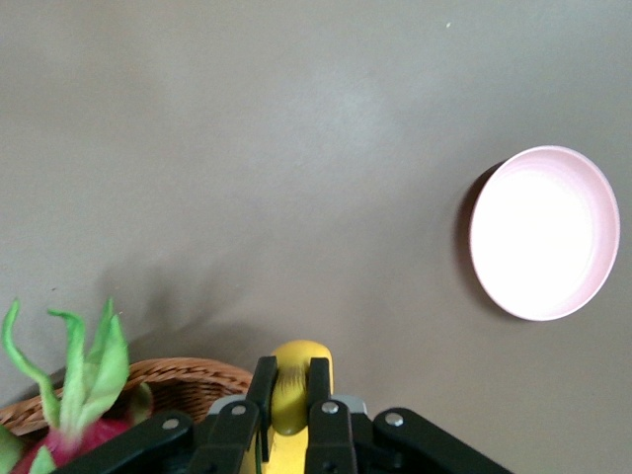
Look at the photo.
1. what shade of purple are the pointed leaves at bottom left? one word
Green
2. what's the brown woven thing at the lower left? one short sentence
It's a wicker basket.
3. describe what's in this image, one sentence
A black gripper is at a smooth yellow object near the bottom edge, with a wicker basket and a pink item with green leaves at lower left and an empty pale pink dish on the right of a grey surface.
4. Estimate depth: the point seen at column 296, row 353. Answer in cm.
16.6 centimetres, roughly.
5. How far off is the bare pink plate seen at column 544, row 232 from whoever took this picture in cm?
About 45.0 centimetres from the camera.
